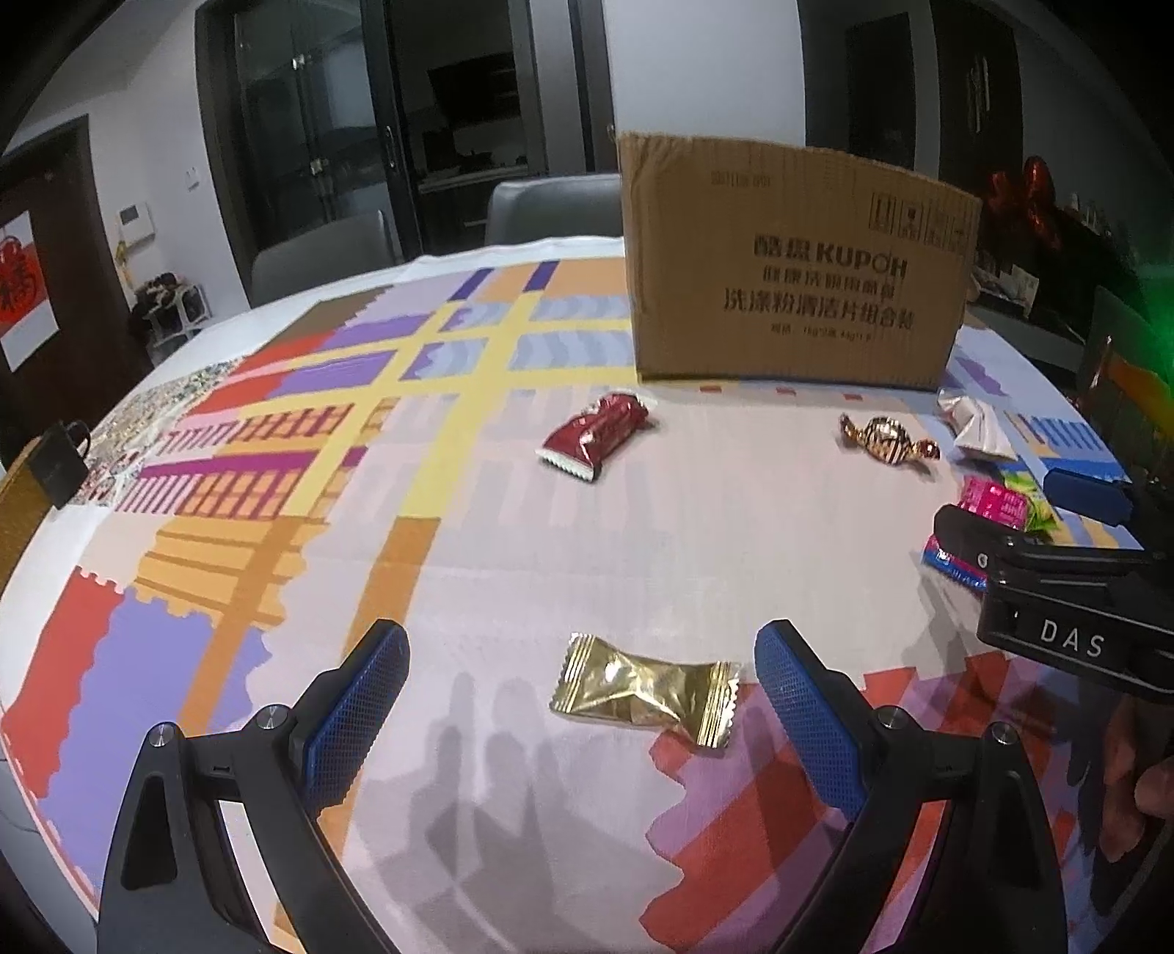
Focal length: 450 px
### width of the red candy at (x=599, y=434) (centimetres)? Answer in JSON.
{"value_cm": 2.7}

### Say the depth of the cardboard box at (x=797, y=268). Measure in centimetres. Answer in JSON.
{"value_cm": 21.0}

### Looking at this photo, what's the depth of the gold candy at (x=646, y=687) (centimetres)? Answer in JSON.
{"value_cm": 13.3}

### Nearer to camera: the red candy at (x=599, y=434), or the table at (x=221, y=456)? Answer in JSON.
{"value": "red candy"}

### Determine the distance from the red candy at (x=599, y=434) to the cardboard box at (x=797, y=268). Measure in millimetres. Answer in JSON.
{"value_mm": 150}

